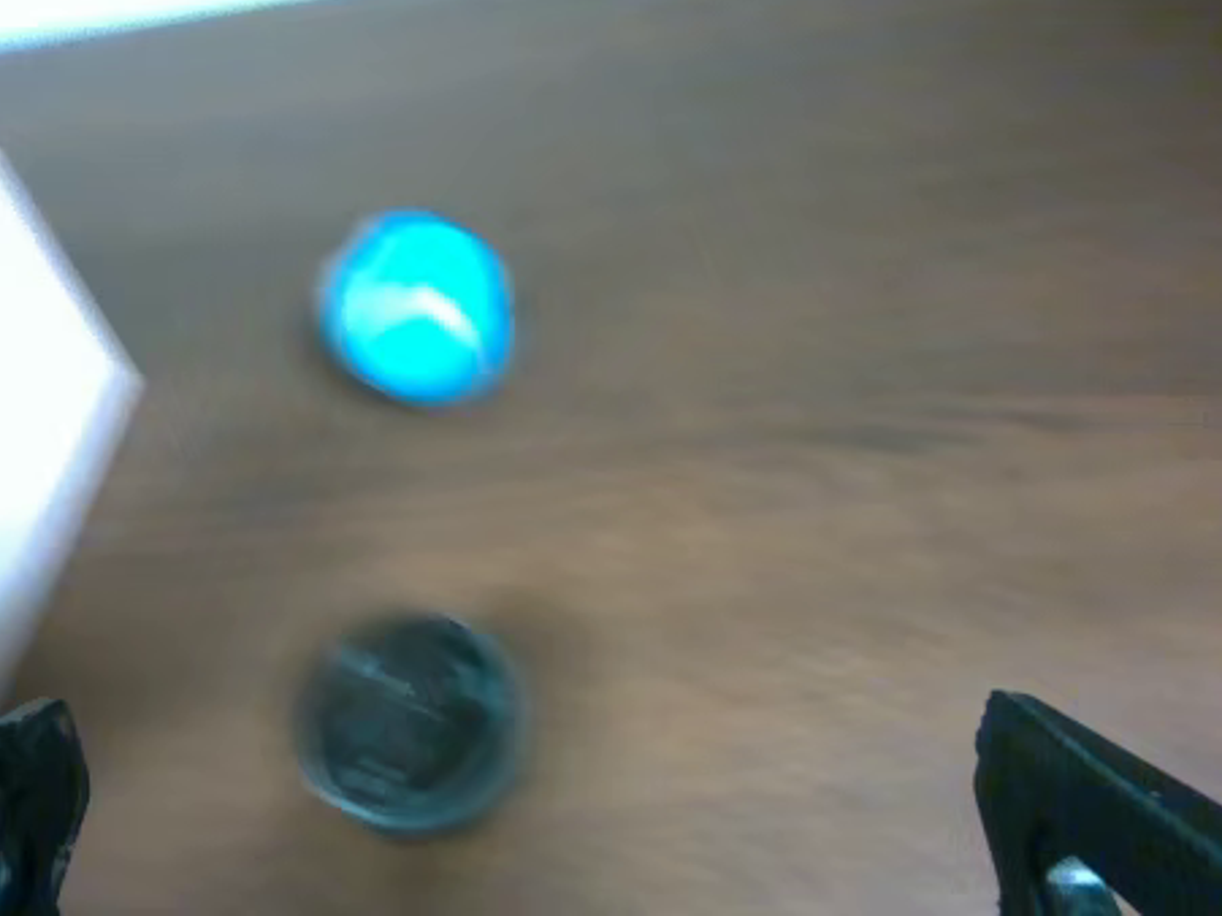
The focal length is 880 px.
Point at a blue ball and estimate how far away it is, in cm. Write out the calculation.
Location: (415, 288)
Endpoints: (415, 212), (415, 405)
Span in pixels = 405 - 212 = 193 px
Real span ≈ 6.3 cm
Distance = focal length × real span / span in pixels = 880 × 6.3 / 193 = 28.7 cm
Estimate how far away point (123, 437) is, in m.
0.317
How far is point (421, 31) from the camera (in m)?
0.505
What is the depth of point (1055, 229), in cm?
33.3
